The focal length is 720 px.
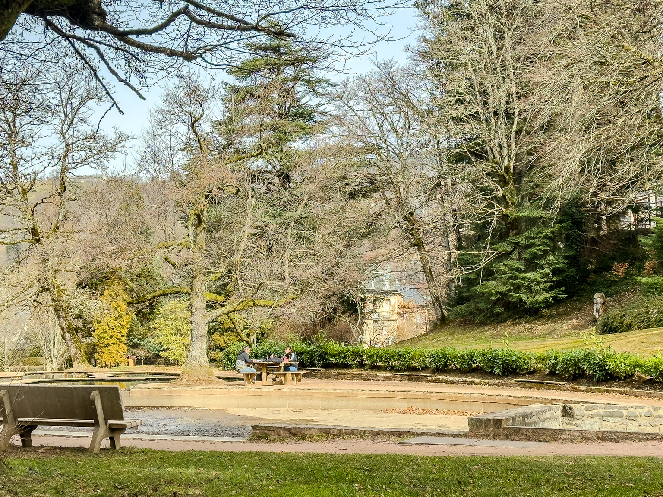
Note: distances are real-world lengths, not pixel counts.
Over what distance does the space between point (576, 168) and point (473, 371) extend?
6249 millimetres

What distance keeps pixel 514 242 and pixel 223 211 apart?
13.0 m

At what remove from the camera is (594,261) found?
33211mm

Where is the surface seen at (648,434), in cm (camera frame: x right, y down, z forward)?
(418, 246, 969)

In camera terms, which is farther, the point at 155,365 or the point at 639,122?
the point at 155,365

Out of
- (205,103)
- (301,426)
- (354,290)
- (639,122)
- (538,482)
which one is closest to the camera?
(538,482)

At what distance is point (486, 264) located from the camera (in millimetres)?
33406

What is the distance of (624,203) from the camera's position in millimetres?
19355

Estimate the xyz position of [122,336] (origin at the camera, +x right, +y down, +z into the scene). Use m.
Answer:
(-9.46, 4.00, 32.06)

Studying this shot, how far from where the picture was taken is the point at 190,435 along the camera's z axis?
10.7 meters

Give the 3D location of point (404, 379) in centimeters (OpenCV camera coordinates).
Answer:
(215, 388, 2137)

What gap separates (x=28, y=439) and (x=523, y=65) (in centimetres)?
2736

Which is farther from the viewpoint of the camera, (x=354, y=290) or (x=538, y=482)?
(x=354, y=290)

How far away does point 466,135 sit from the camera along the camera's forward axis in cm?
3431

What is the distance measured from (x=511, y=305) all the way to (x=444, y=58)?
11.8m

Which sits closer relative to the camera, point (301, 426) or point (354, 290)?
point (301, 426)

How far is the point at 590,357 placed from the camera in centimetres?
1764

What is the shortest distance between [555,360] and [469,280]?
16.9 m

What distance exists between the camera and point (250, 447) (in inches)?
339

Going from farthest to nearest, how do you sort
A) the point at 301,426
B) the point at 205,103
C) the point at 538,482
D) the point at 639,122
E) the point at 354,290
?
the point at 354,290 > the point at 205,103 > the point at 639,122 > the point at 301,426 > the point at 538,482

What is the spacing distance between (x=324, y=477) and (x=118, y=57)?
18.3 ft

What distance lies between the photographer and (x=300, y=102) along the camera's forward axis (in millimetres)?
36654

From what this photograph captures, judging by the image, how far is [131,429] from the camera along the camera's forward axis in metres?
10.8
